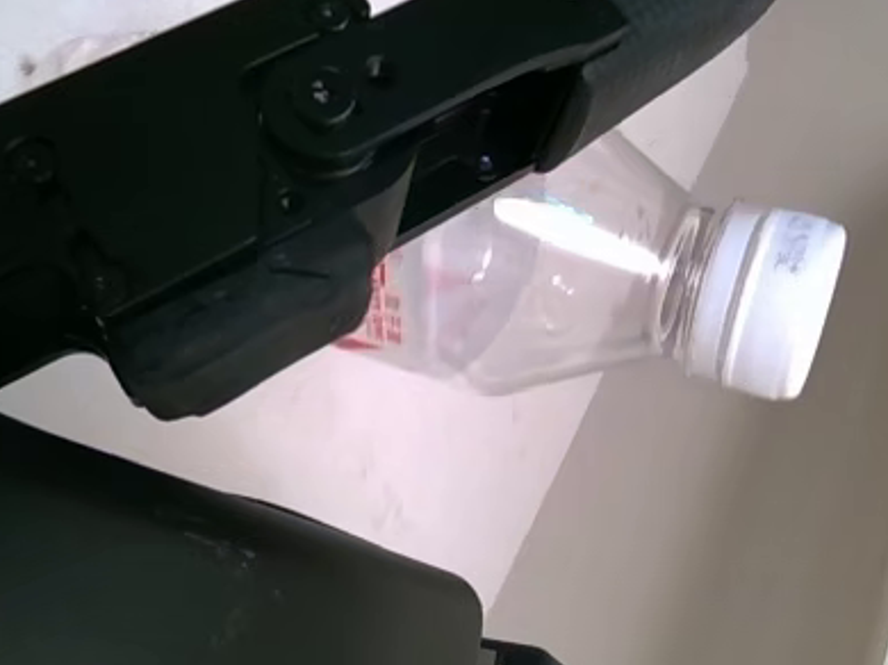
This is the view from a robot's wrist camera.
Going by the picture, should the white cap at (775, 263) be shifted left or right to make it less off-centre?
left

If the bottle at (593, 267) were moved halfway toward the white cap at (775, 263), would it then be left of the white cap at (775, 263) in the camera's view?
yes

